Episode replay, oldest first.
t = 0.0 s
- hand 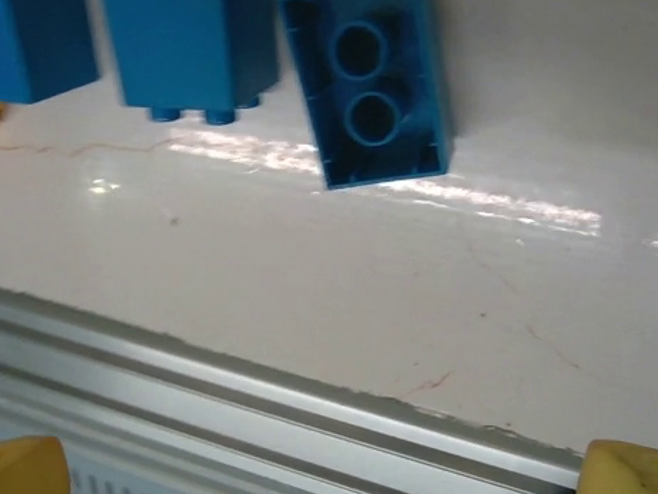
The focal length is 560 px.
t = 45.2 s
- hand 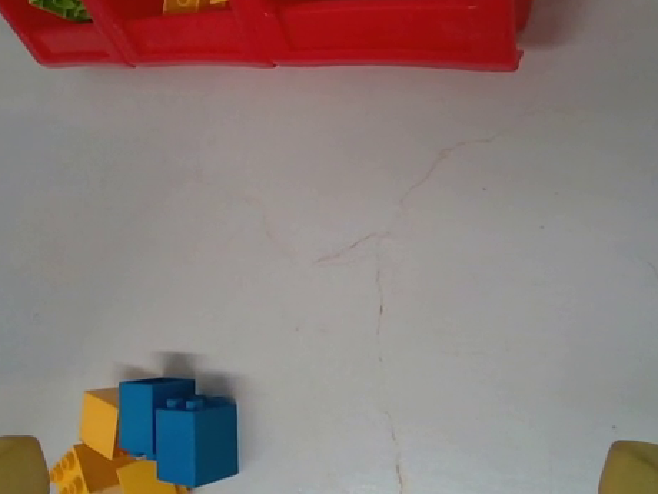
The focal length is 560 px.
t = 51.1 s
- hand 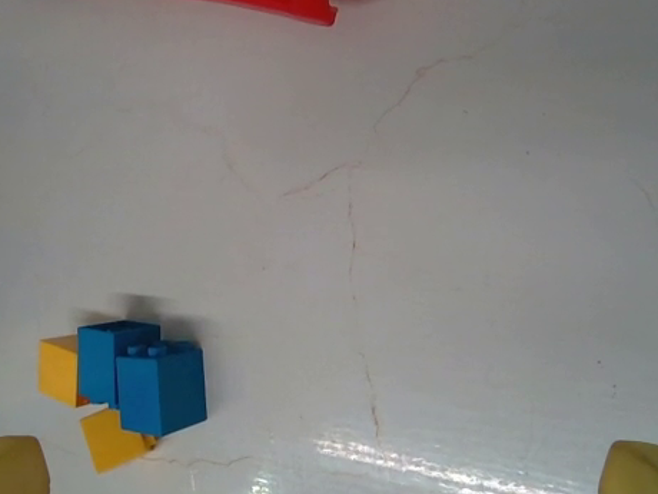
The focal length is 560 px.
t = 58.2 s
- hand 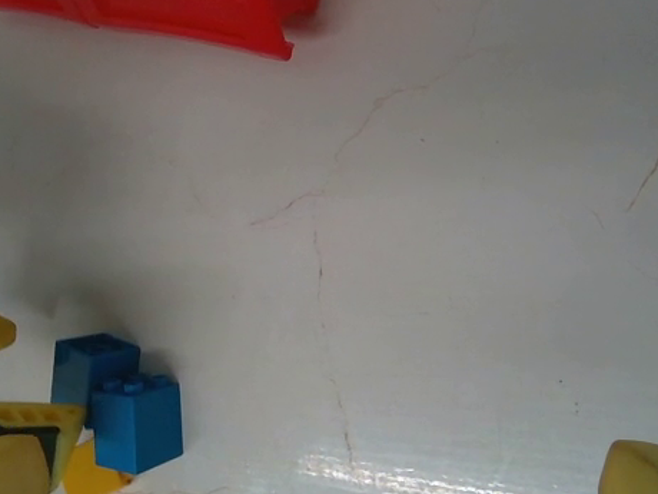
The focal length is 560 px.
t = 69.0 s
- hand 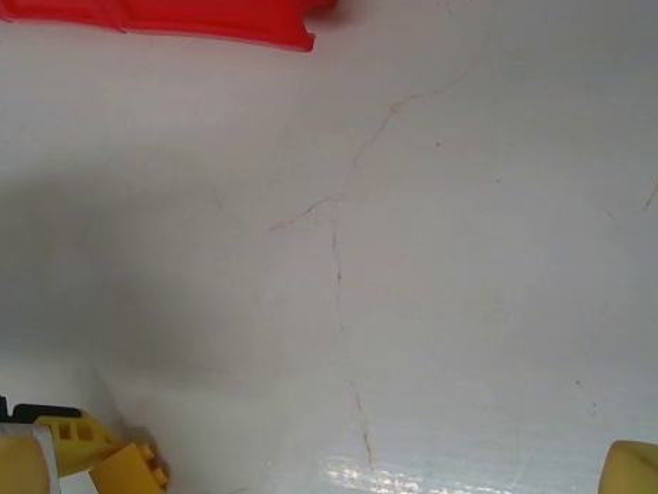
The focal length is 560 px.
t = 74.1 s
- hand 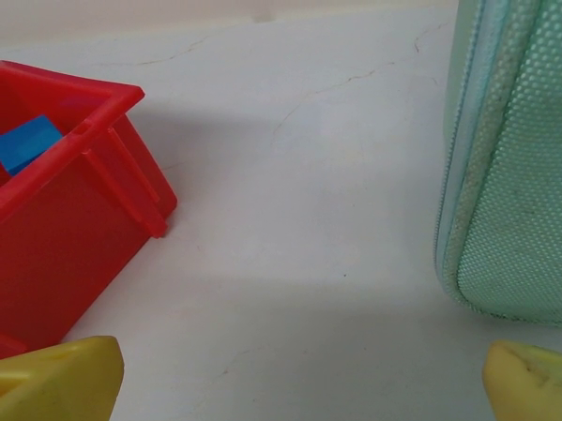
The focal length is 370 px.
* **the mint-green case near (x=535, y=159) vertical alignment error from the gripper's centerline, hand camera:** Up by 4.8 cm
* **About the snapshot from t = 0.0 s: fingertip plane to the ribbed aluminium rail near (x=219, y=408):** 12.0 cm
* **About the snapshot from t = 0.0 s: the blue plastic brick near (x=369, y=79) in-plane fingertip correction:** Right by 1.1 cm / up by 5.1 cm
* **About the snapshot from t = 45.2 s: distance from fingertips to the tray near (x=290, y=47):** 21.2 cm
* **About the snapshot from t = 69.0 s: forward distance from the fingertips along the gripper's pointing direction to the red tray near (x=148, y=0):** 22.1 cm
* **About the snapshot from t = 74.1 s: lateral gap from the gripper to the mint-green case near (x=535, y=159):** Right by 5.4 cm
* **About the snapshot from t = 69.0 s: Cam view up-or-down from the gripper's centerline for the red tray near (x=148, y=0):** Up
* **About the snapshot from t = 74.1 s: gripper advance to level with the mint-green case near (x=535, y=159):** 1.4 cm
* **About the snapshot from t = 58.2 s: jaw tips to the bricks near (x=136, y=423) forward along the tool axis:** 14.0 cm
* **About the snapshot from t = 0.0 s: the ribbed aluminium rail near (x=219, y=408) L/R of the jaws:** Left
